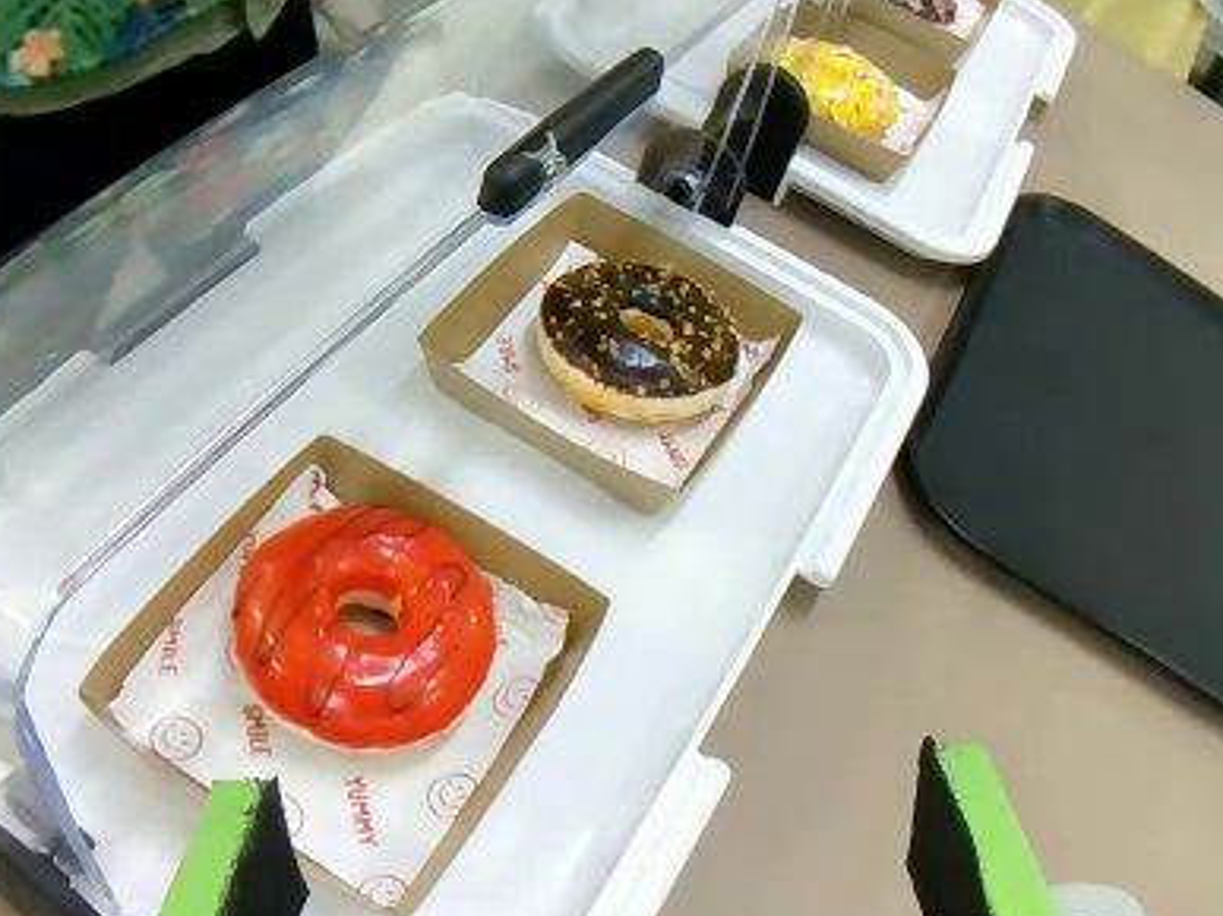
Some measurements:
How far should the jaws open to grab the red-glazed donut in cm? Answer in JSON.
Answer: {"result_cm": 9.1}
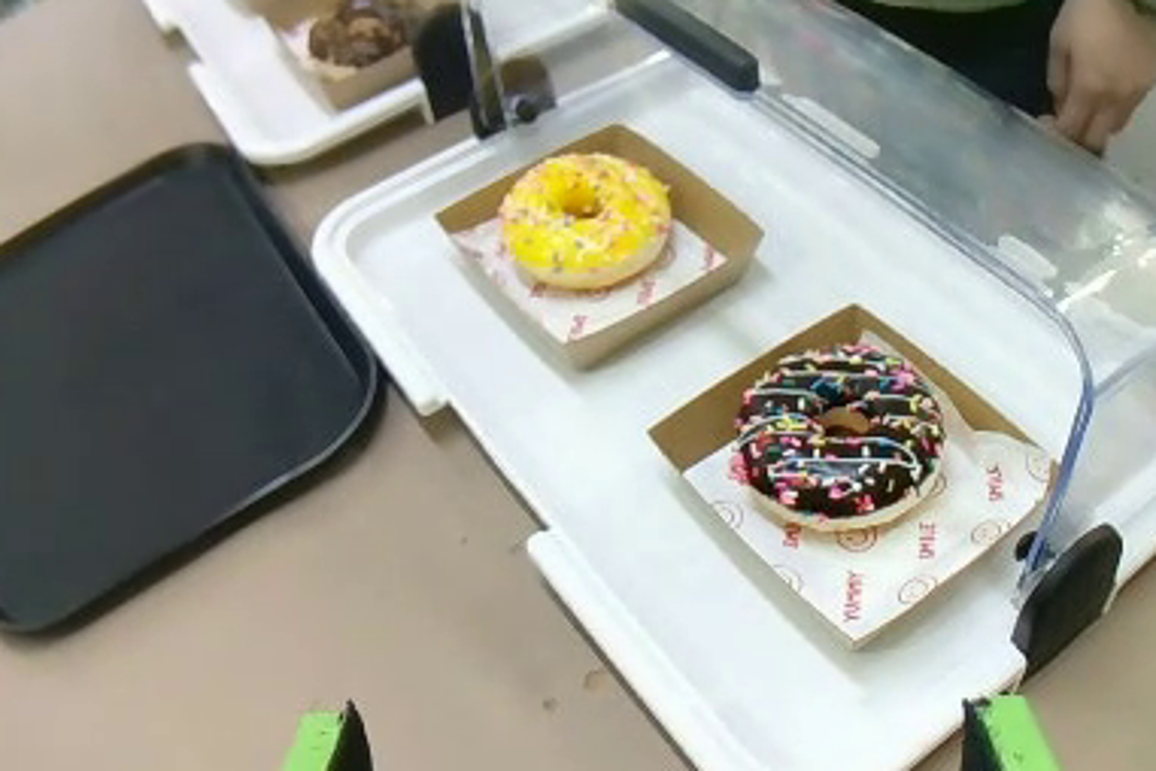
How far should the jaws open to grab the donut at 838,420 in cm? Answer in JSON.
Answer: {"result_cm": 8.9}
